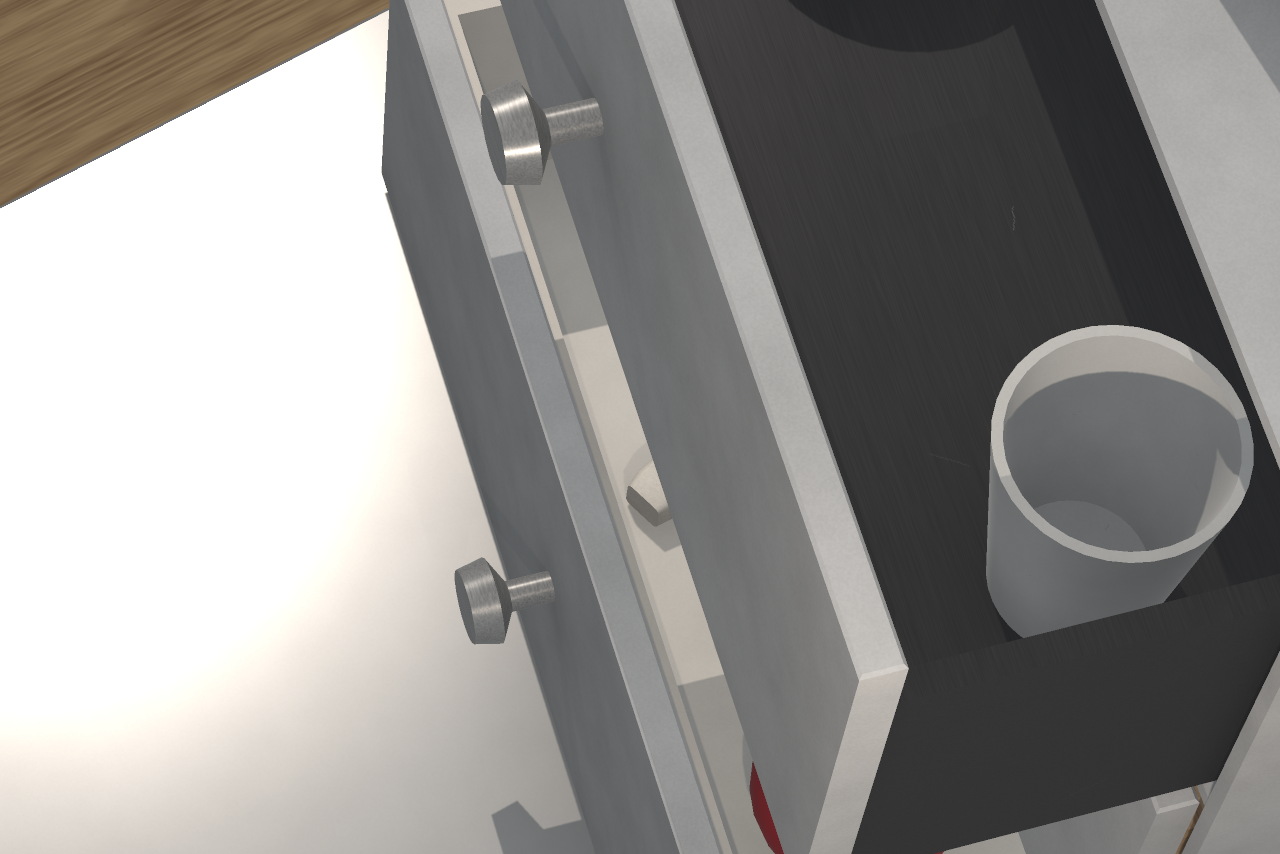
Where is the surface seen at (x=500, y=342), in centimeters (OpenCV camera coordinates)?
(-4.3, -2.6, 146.2)

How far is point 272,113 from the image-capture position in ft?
5.356

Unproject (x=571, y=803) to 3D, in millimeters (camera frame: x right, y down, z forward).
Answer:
(-22, 122, 1526)

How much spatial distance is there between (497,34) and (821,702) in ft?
1.547

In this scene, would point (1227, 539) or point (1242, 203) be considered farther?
point (1227, 539)

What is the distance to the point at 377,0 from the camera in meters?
2.660

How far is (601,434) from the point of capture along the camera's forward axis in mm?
1577

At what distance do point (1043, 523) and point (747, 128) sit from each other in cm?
18.6

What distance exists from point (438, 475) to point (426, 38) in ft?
0.550

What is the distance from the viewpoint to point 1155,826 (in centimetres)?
123.1

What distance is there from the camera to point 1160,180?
129.4 cm

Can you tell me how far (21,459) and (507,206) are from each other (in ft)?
0.702

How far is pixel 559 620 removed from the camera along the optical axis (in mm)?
1475

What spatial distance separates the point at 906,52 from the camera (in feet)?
4.286

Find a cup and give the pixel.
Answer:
[1108,475]

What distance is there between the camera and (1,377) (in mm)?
1580

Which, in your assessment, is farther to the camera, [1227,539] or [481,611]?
[481,611]

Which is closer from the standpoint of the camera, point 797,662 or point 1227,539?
point 797,662
